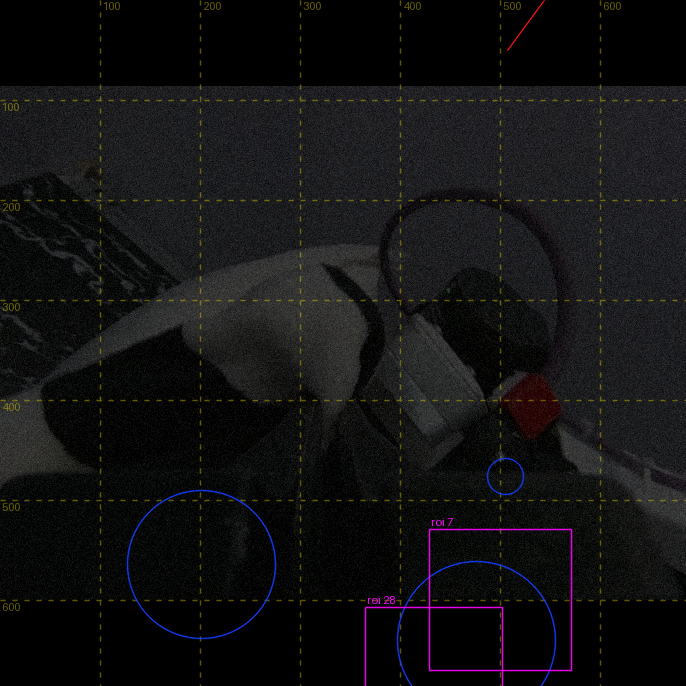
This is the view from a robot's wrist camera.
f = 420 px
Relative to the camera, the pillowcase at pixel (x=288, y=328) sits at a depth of 13 cm.
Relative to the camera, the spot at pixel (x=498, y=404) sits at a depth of 15 cm.
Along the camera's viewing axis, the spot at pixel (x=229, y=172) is 62 cm out.
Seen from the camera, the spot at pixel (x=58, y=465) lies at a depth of 14 cm.
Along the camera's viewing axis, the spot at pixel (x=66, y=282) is 53 cm out.
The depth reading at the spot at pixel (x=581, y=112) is 44 cm.
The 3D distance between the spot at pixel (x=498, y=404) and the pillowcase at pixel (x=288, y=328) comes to 8 cm.
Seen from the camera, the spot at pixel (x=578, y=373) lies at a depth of 58 cm.
